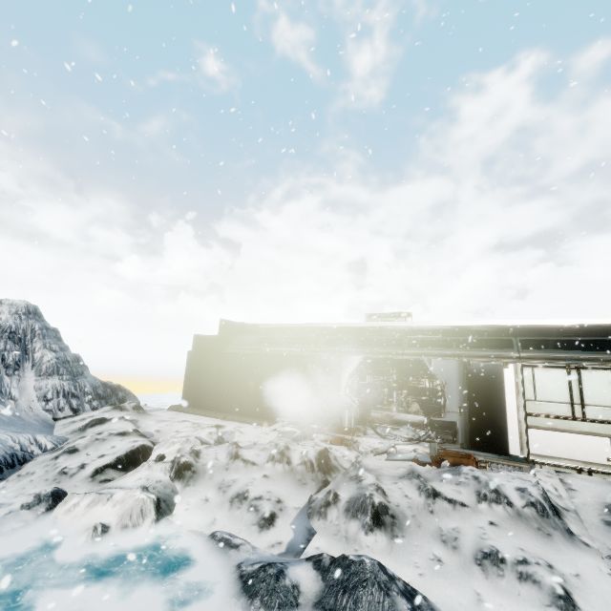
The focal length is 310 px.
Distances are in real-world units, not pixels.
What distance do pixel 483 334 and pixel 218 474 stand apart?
10.5m

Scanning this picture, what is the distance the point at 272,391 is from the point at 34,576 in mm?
8648

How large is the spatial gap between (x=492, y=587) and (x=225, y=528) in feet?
15.6

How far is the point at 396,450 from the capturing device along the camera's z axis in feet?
29.8

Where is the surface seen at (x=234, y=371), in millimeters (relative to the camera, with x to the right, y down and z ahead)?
(-3328, 3105, 14297)

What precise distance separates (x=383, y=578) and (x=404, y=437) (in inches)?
260

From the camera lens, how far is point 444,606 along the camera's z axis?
4.62 metres

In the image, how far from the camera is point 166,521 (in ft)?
21.4

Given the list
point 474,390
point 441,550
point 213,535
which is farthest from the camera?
point 474,390

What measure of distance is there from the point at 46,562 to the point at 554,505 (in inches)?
395

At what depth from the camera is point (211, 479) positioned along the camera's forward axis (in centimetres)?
763

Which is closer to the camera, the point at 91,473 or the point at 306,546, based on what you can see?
the point at 306,546

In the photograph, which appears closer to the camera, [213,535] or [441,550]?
[441,550]

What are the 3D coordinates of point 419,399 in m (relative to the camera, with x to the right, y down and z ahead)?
(6.80, 5.60, 18.20)

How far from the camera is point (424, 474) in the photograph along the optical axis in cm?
799

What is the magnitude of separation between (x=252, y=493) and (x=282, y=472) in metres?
1.04

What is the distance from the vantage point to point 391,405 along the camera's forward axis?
17.4 metres

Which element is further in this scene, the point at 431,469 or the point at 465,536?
the point at 431,469

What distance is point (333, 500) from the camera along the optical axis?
6562mm

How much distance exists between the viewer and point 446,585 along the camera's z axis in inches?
193

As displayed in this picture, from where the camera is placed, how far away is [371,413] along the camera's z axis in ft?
56.6

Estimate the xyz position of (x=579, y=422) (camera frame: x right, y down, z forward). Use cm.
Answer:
(757, 324, 845)

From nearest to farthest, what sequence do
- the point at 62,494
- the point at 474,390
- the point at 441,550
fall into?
the point at 441,550 → the point at 62,494 → the point at 474,390
